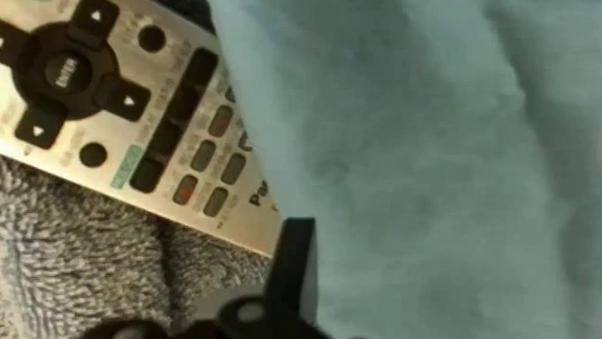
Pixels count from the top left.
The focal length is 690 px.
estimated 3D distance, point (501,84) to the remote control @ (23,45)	12 cm
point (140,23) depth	17 cm
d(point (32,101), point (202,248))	7 cm
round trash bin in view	nope
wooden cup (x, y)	not in frame
